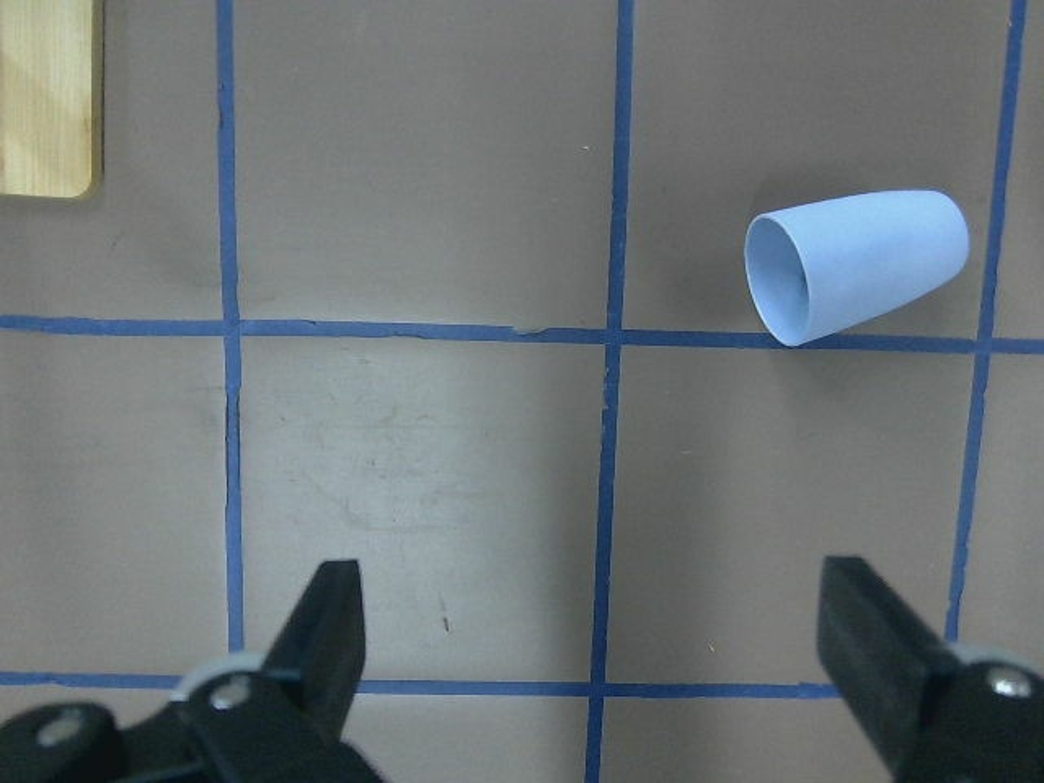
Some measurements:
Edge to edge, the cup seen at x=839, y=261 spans 6.8 cm.
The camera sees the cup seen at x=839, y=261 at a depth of 40.7 cm.
